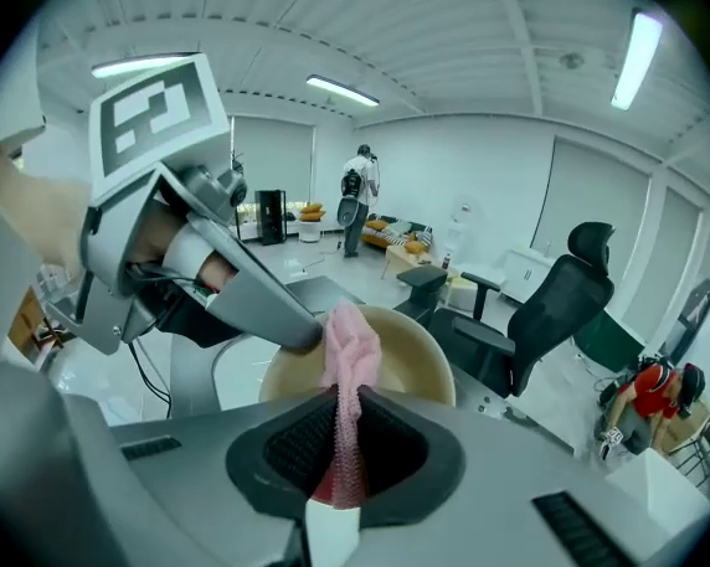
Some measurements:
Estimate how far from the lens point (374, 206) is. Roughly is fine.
402 centimeters
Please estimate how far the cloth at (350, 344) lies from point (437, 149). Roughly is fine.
385 centimeters
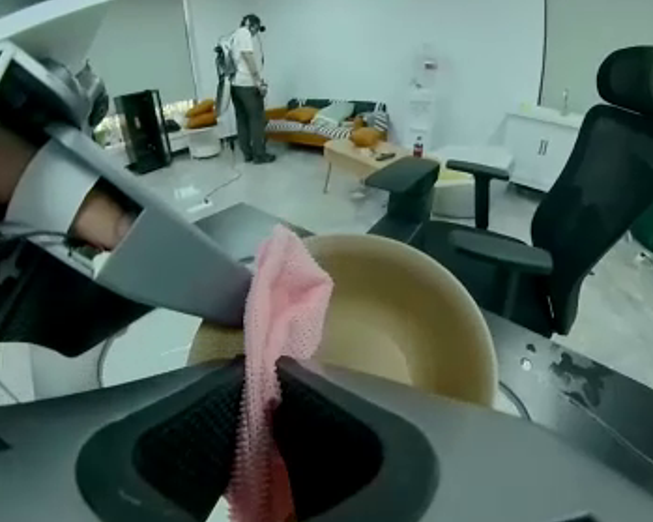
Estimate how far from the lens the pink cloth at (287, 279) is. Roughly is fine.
13 centimeters
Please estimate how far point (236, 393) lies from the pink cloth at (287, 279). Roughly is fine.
5 centimeters
